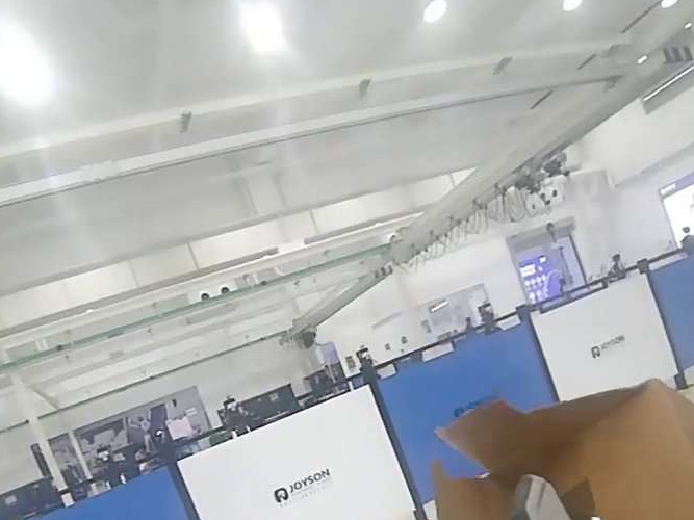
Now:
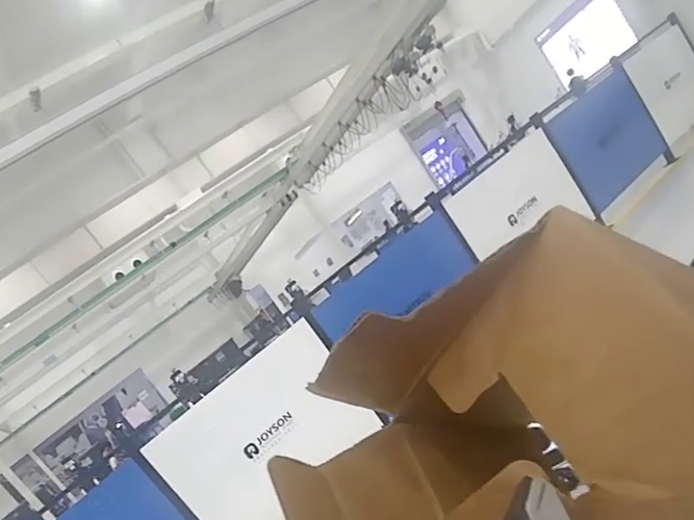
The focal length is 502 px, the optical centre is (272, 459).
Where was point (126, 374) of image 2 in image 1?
[181, 388]
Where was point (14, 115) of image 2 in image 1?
[161, 130]
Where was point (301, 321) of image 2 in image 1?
[364, 389]
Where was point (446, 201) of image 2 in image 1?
[535, 316]
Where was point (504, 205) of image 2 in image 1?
[590, 336]
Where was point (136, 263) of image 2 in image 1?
[224, 290]
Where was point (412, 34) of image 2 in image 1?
[544, 156]
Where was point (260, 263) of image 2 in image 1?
[338, 323]
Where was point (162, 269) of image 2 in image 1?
[246, 302]
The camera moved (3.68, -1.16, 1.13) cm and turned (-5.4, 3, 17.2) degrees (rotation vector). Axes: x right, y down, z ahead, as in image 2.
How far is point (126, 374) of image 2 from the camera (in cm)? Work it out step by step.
In image 1: (181, 388)
Lens distortion: small
With the camera's turn undone = (181, 388) rotated by (5.4, -3, -17.2) degrees = (128, 374)
Shift in x = 128 − 126 = 2 px, too small to triangulate
Estimated depth ≈ 551.4 cm
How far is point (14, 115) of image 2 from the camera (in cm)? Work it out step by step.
In image 1: (161, 130)
Lens distortion: too large to triangulate
Estimated depth ≈ 365.9 cm
